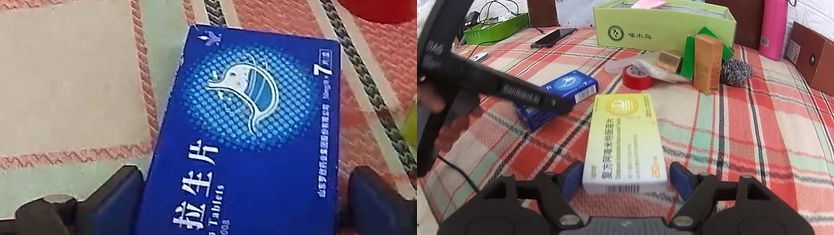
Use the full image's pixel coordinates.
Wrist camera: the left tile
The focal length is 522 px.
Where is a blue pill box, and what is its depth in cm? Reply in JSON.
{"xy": [246, 177], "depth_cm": 13.8}
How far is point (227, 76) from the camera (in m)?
0.162
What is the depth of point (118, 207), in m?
0.120
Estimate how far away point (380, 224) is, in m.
0.108
